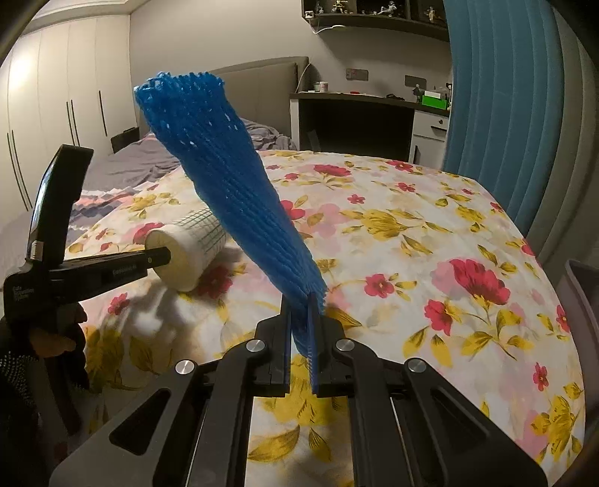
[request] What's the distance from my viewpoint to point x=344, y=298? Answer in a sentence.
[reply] Along the camera's viewing axis, point x=344, y=298 is 193 mm out.
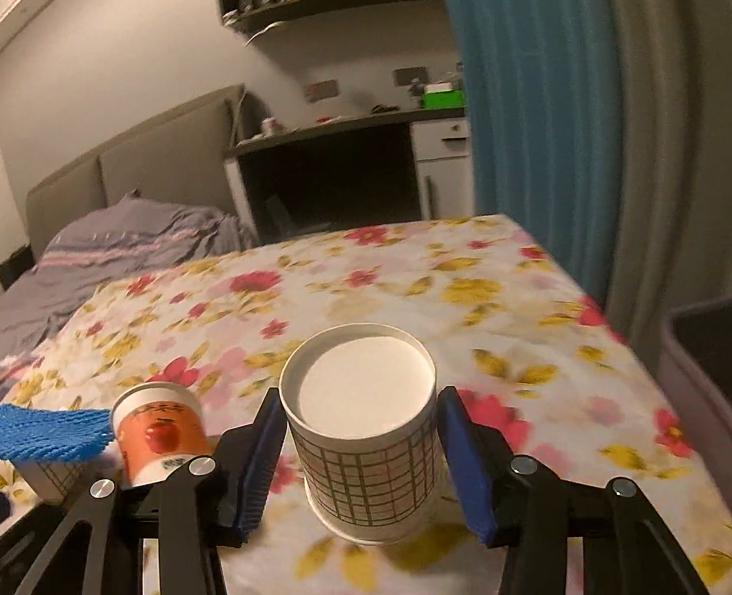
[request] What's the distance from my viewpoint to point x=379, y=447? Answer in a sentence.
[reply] Along the camera's viewing axis, point x=379, y=447 is 98 mm out.
